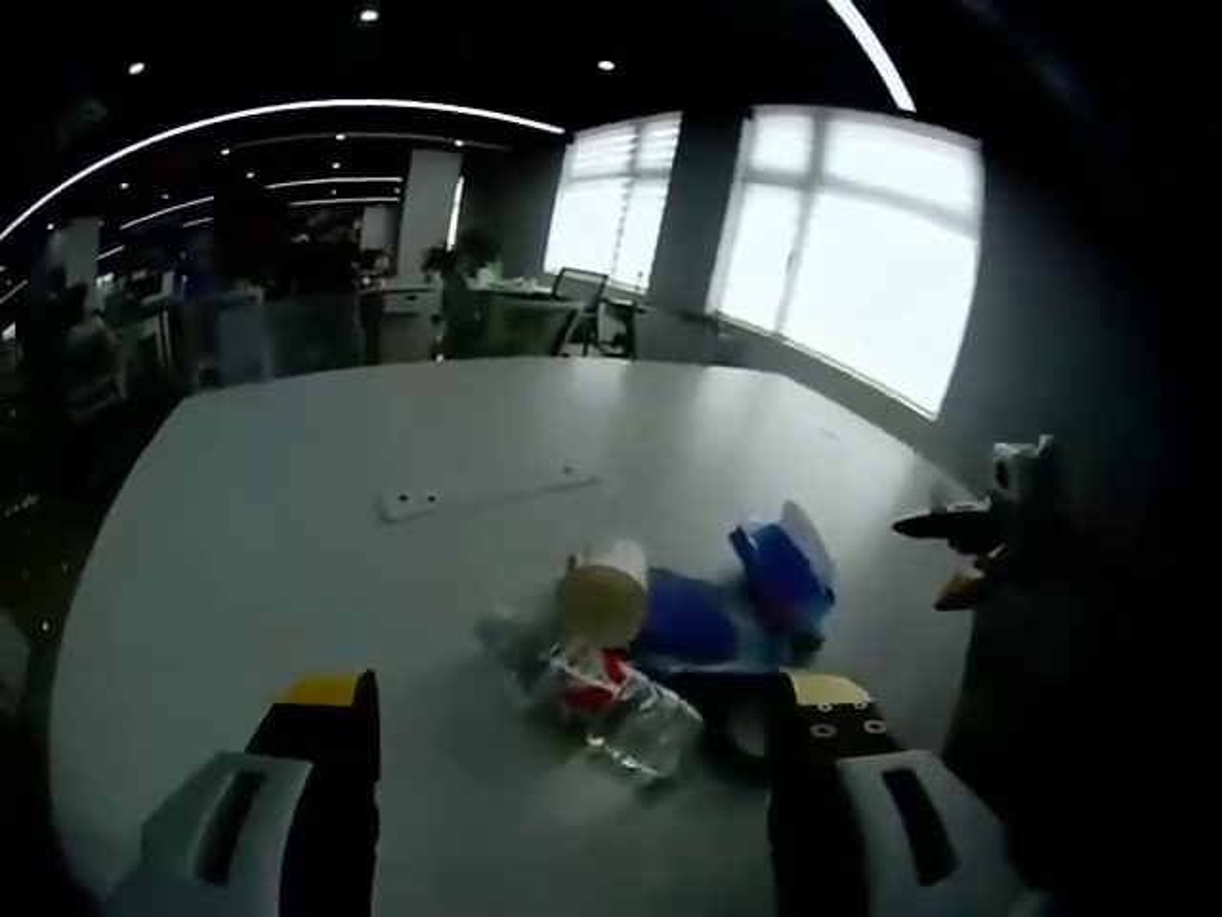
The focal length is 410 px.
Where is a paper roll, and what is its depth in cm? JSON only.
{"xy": [604, 587], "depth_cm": 28.6}
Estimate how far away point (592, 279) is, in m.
2.808
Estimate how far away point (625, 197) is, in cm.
290.6
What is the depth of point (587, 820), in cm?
19.5
